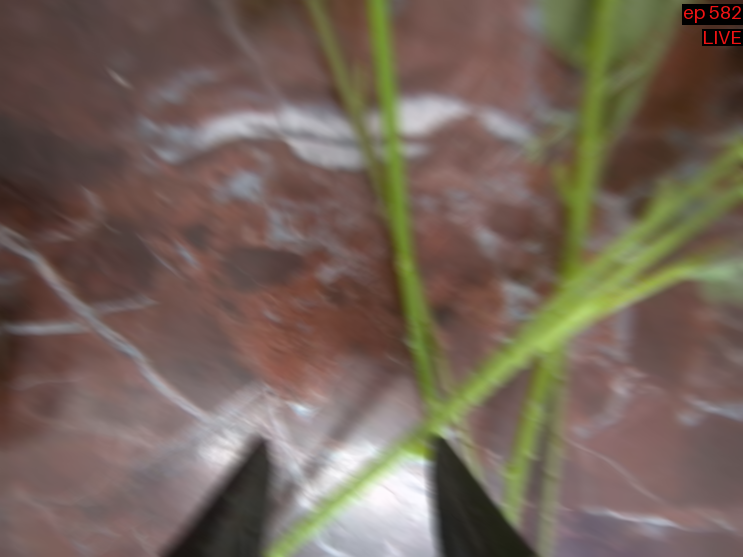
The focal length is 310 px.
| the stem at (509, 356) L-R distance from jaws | right by 6.2 centimetres |
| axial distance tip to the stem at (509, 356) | 3.2 centimetres |
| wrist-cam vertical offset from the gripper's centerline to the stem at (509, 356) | up by 0.9 centimetres |
